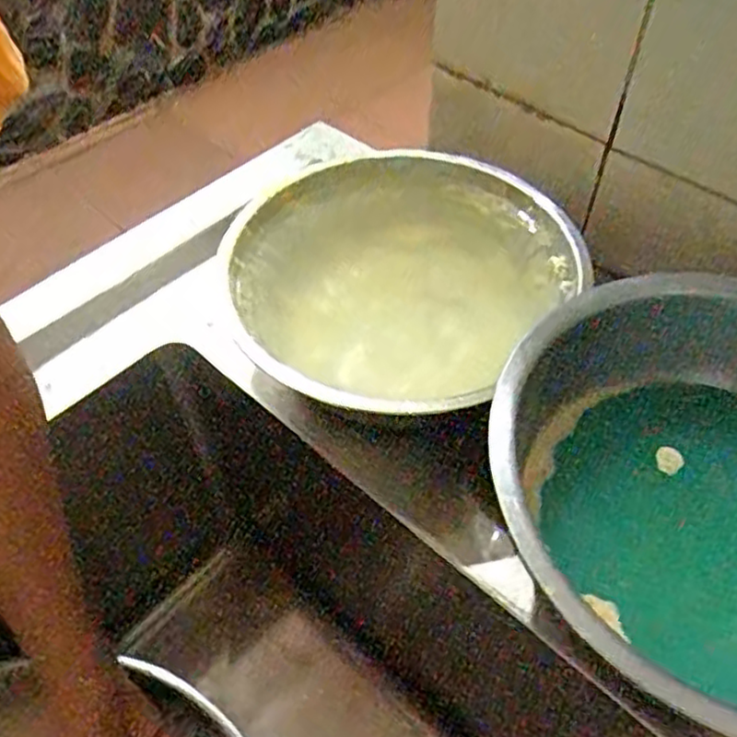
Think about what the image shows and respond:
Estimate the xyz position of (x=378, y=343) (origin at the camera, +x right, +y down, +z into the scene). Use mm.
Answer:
(6, -15, 431)

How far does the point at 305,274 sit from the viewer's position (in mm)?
453

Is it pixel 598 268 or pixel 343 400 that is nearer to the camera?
pixel 343 400

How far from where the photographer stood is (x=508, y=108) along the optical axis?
1.554 ft

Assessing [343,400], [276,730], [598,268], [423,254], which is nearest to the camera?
[343,400]

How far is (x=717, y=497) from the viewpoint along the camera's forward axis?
42.5 cm

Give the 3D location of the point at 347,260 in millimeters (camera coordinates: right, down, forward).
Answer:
(-14, -71, 465)

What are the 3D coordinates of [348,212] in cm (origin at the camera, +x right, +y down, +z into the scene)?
(-1.3, -10.6, 48.4)

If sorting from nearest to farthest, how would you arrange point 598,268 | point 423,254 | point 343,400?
1. point 343,400
2. point 598,268
3. point 423,254

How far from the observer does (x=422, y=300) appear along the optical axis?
0.454m

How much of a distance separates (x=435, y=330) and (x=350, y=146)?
8.09 inches

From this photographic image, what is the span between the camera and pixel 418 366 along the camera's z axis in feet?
1.375

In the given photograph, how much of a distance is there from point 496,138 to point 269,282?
0.207m

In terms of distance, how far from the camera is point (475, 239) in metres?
0.460

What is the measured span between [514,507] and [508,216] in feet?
0.735

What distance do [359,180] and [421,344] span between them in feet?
0.449

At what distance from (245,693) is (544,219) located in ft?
1.463

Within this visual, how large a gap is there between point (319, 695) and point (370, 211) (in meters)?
0.393

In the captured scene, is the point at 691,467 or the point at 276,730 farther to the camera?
the point at 276,730

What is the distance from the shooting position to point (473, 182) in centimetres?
46.5

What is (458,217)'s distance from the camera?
47.2 centimetres

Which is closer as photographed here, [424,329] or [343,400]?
[343,400]

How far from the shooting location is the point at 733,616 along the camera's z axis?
43.3 centimetres
